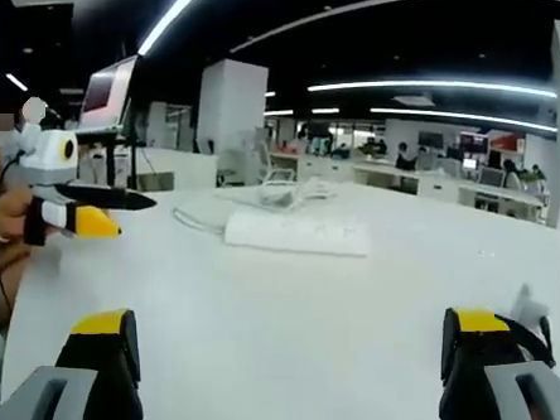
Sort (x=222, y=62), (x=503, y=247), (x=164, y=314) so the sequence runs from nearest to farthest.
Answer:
(x=164, y=314)
(x=503, y=247)
(x=222, y=62)

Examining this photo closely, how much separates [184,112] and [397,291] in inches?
229.45

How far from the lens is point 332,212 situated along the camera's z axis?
1.973ft

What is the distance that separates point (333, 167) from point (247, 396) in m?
2.971

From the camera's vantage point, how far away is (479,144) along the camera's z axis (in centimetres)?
391.0

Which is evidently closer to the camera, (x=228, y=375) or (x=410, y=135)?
(x=228, y=375)

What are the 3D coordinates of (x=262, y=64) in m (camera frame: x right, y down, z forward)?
(-0.372, -2.946, 4.852)

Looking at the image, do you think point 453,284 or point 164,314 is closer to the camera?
point 164,314

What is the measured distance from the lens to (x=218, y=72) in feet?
14.659

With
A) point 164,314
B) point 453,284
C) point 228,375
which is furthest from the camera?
point 453,284

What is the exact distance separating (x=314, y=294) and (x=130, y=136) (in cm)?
173.6

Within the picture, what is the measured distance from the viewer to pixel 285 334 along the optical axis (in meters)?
0.204

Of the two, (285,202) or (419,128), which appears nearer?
(285,202)

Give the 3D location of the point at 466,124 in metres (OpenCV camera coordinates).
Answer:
(3.750, -1.701, 4.220)

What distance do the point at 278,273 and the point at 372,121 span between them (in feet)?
18.140

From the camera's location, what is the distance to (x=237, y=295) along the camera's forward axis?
0.256 m

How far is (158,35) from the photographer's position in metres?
3.219

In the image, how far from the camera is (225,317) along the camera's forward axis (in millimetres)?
221

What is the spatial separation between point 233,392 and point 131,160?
1788 millimetres

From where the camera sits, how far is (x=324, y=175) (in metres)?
3.068

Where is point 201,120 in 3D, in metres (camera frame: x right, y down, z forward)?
(-1.561, -1.742, 4.868)

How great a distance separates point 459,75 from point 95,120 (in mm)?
4992

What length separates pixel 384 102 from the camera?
4963 millimetres
